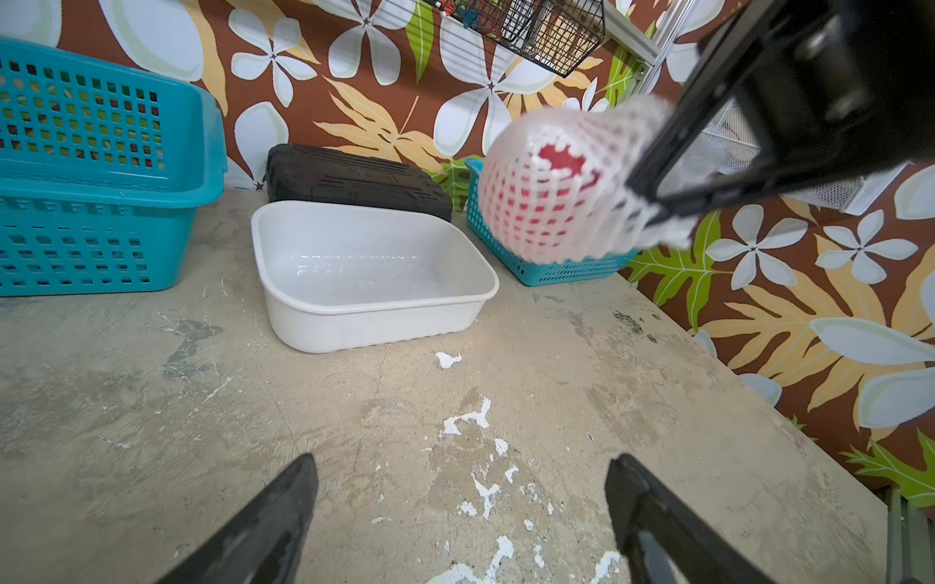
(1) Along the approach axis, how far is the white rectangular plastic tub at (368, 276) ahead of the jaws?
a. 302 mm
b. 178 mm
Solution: a
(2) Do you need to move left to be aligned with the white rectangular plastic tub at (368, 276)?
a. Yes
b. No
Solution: a
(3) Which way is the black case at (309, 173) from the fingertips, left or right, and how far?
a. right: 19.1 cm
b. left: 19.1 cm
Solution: b
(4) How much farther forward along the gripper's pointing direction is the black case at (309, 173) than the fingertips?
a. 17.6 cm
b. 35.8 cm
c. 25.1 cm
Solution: b
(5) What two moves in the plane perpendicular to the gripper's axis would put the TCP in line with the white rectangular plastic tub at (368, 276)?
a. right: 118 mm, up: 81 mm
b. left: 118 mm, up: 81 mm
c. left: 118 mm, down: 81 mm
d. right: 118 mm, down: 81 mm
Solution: c
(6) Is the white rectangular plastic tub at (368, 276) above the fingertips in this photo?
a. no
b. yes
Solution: b
